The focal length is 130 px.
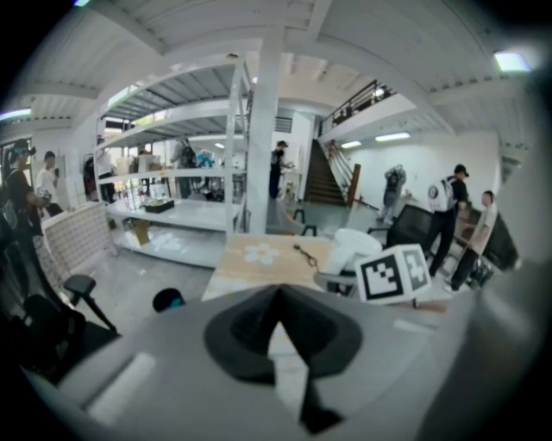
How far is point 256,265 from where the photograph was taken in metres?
0.553

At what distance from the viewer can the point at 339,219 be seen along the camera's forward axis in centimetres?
263.8

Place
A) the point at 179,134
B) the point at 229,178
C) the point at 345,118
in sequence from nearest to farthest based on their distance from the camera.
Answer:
the point at 229,178, the point at 179,134, the point at 345,118

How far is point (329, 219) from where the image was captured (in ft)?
8.428

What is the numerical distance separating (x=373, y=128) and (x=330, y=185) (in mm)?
2180

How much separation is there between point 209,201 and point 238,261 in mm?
1197

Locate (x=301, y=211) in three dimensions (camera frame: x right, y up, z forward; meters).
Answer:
(0.285, 0.113, 1.526)

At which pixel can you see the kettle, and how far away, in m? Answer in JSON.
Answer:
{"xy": [362, 245], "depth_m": 0.287}

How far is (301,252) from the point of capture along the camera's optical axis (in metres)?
0.664

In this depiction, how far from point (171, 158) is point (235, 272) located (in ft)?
10.453

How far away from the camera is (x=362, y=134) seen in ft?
11.265

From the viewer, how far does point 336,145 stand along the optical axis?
461.4 cm

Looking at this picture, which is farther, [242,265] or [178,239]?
[178,239]

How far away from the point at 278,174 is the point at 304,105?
6113 mm

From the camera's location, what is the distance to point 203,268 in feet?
4.145

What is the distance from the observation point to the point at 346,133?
3.549 meters

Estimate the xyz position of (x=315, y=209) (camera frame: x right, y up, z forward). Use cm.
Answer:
(88.9, 26.4, 298.4)

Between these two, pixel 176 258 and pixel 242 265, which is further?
pixel 176 258
